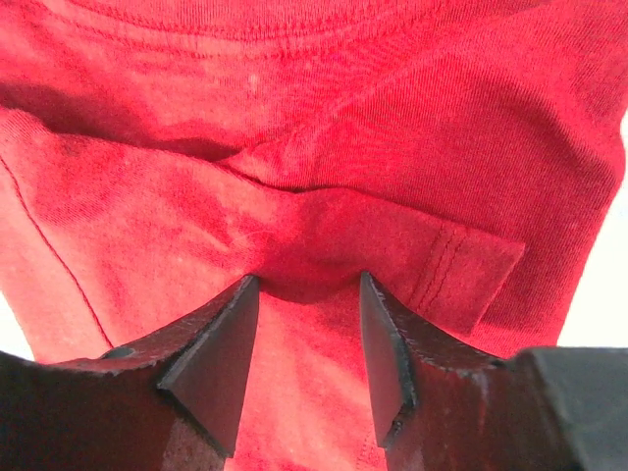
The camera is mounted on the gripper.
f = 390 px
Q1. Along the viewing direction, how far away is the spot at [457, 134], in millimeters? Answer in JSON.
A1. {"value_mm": 116}

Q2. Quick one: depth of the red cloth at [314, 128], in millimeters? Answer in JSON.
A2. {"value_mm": 122}

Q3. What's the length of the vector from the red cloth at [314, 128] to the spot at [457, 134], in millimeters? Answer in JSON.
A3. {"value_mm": 44}

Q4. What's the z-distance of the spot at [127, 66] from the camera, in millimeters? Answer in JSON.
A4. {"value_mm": 129}

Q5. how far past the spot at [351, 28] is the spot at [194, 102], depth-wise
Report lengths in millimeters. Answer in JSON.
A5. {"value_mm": 22}

